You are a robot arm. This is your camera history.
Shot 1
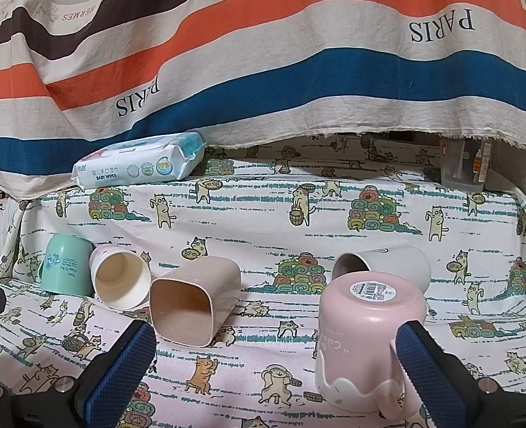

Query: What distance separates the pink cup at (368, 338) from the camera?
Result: Roughly 0.168 meters.
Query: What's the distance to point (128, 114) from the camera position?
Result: About 0.485 meters from the camera.
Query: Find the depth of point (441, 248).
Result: Depth: 0.366 meters.
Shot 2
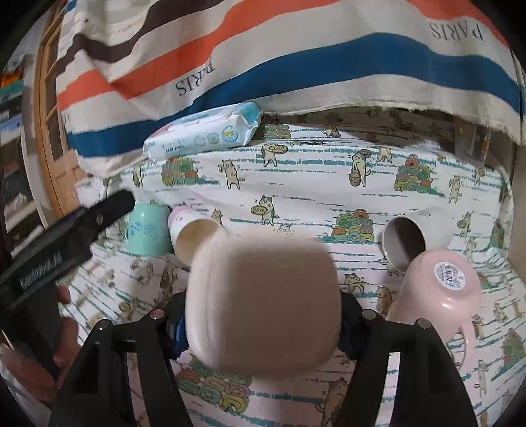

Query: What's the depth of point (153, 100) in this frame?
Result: Depth: 0.328 meters.
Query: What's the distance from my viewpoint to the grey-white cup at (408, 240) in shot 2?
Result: Somewhere near 0.258 meters.
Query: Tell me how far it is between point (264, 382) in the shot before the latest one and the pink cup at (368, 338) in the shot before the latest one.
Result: I get 0.103 meters.
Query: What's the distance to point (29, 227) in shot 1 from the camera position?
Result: The camera is 0.414 meters from point (29, 227) in shot 1.
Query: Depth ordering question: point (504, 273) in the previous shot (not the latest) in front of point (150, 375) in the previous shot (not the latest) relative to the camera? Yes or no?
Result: No
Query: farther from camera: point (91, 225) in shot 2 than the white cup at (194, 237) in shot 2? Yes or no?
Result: No
